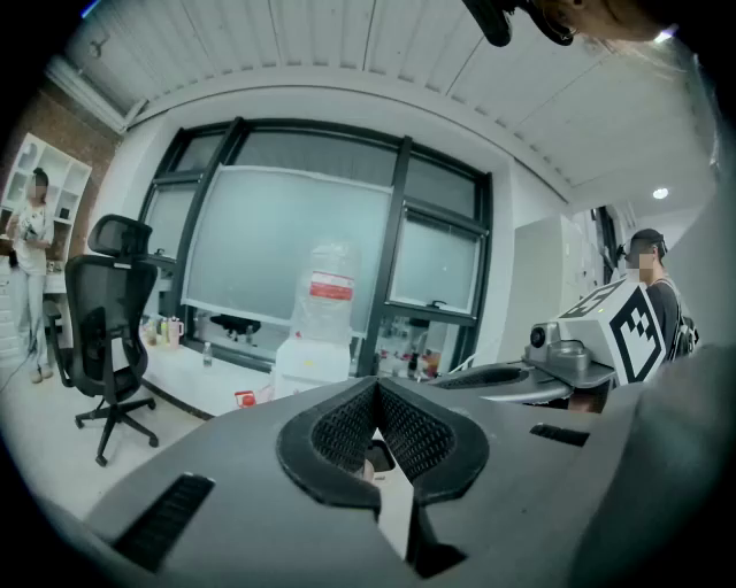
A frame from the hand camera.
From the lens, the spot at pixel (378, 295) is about 1.22 meters away.
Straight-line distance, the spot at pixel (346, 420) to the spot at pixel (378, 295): 1.15 meters.
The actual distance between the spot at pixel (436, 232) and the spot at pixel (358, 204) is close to 0.66 meters.
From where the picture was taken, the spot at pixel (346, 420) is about 0.07 meters away.
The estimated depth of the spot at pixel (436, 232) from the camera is 1.33 meters.
